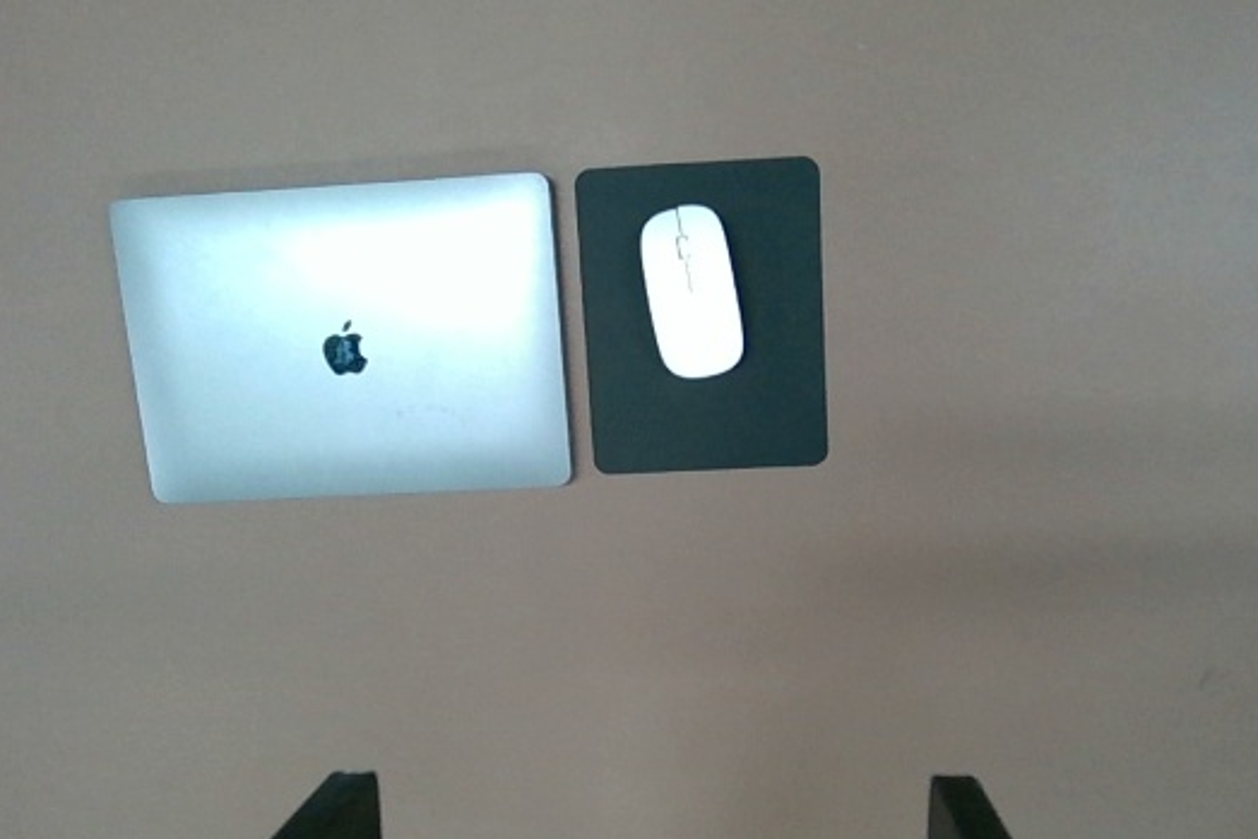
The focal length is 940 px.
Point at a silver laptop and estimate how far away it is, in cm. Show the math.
Location: (337, 340)
Edge pixels: (132, 356), (559, 328)
Size in pixels = √((559 − 132)² + (356 − 328)²) = 428 px
Real size ≈ 30.2 cm
Depth = focal length × real size ÷ size in pixels = 940 × 30.2 ÷ 428 = 66.3 cm
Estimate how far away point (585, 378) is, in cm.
64.6
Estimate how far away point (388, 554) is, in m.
0.67
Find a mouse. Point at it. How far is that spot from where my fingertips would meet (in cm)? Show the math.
Where the fingertips would meet: pixel (653, 824), depth ≈ 16.4 cm
Mouse: pixel (686, 258), depth ≈ 61.1 cm
Forward = object depth − fingertip depth = 61.1 − 16.4 = 44.7 cm
Right of the fingertips ≈ -0.6 cm
Down from the fingertips ≈ -20.2 cm
Total distance = √(forward² + right² + down²) = √(44.7² + (-0.6)² + (-20.2)²) = 49.1 cm
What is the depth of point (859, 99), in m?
0.61
